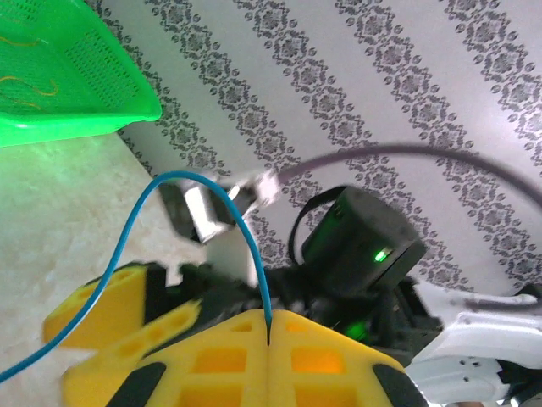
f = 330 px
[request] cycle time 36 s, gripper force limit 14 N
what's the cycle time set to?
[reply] The cycle time is 36 s.
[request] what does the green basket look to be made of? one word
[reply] Plastic
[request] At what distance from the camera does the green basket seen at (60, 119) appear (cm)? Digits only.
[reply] 35.4
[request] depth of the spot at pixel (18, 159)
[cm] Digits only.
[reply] 40.0
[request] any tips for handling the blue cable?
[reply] Keep a firm but gentle grip on it and avoid kinking it or snagging it on the arm.
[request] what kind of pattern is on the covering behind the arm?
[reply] It has diagonal bands of dark floral print on a pale grey background.
